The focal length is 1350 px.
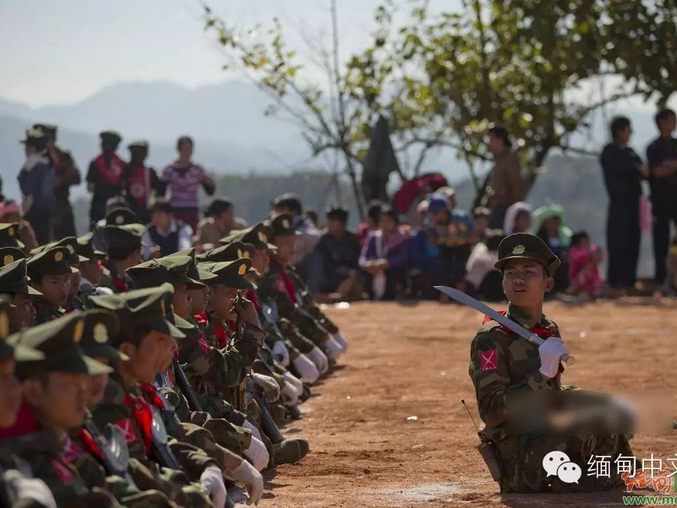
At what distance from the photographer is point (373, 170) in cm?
2284

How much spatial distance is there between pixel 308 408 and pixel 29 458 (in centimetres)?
590

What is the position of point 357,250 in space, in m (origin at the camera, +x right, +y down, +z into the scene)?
(0.27, -0.06, 19.44)

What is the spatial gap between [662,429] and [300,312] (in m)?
5.16

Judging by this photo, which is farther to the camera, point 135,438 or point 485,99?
point 485,99

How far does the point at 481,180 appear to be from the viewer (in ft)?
98.2

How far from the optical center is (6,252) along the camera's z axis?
29.0 feet

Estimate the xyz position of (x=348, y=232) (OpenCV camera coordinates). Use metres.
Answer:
(0.14, -0.30, 19.36)

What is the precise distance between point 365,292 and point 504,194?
2.42 meters

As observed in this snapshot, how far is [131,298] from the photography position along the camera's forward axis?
5.53 m

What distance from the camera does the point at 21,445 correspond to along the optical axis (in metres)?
4.51

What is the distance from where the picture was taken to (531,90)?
73.5 ft

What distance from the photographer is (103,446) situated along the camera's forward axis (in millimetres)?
5112

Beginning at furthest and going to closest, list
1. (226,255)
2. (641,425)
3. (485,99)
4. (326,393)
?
(485,99), (326,393), (226,255), (641,425)

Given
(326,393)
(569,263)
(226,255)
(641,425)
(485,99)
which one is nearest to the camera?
(641,425)

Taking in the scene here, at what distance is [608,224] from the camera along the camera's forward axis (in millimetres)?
19240

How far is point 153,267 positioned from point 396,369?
18.3 ft

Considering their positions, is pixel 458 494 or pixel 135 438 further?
pixel 458 494

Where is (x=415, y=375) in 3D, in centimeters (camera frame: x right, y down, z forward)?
(68, 108, 1201)

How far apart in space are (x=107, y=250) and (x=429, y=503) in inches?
195

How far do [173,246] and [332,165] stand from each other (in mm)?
10658

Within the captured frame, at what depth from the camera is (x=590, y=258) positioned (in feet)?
59.5
